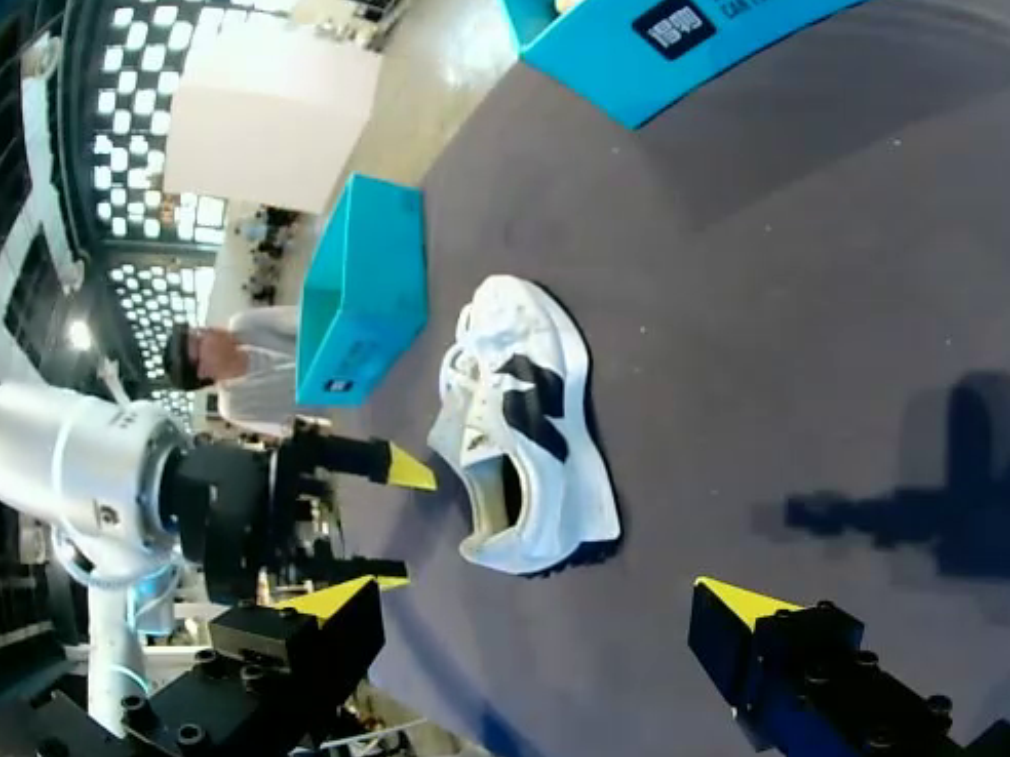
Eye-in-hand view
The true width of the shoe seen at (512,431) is 138 millimetres.
